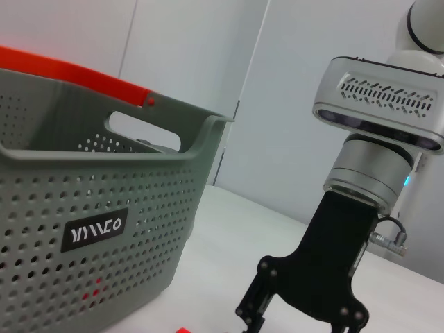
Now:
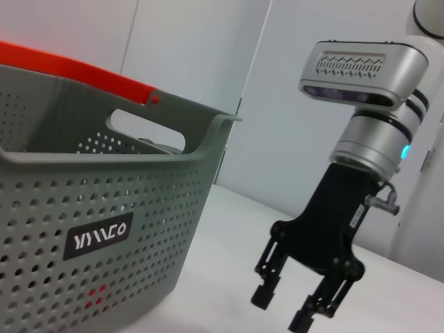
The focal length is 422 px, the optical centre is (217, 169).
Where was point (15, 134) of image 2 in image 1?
[16, 136]
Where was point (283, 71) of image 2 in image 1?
[279, 74]
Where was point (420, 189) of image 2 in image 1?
[415, 188]
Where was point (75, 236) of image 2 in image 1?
[73, 229]
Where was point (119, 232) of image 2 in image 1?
[115, 227]
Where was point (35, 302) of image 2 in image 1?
[34, 291]
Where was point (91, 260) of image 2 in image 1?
[88, 253]
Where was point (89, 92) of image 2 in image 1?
[88, 95]
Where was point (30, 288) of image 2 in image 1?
[30, 278]
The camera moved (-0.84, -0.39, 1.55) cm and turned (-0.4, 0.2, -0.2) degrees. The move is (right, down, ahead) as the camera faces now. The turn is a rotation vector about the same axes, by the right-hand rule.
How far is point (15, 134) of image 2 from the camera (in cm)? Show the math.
In image 1: (16, 136)
Lens distortion: small
With the camera's turn undone = (16, 136) rotated by (0.4, -0.2, 0.2) degrees = (14, 132)
Disparity in y = 132 - 134 = -2 px, too small to triangulate
Depth by eye: about 48.4 cm
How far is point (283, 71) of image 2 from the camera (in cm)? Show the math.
In image 1: (279, 74)
Lens distortion: small
With the camera's turn undone = (279, 74) rotated by (0.4, -0.2, 0.2) degrees = (278, 71)
Disparity in x = 278 - 283 = -5 px, too small to triangulate
Depth by eye: about 91.4 cm
